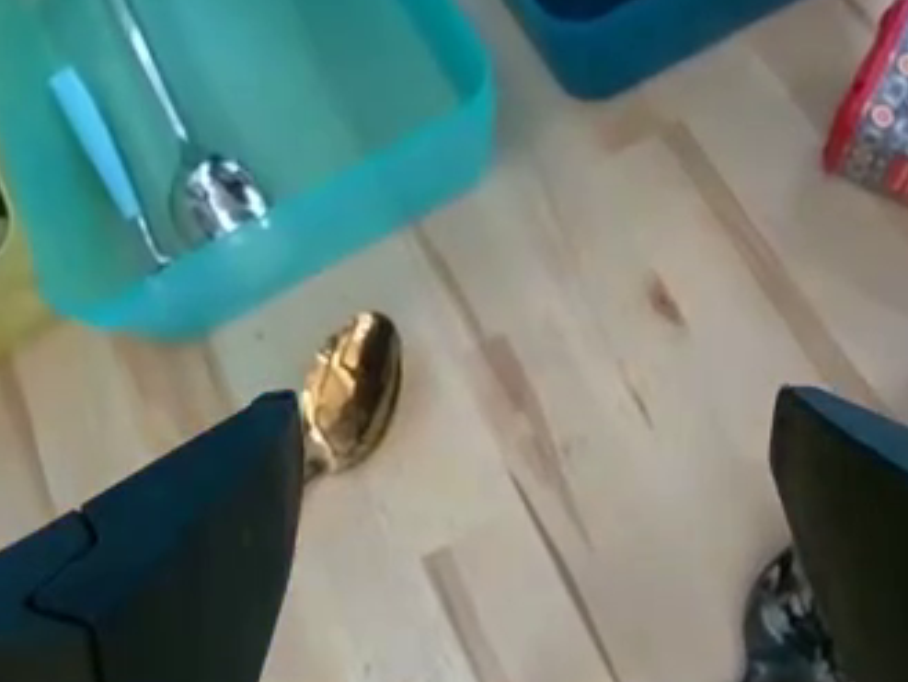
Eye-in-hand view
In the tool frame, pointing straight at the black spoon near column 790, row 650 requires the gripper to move down.
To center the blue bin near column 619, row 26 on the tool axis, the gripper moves 4.4 cm right and 2.9 cm up.
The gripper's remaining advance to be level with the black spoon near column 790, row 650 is 13.6 cm.
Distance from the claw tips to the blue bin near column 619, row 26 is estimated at 25.9 cm.
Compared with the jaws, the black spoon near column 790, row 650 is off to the right.
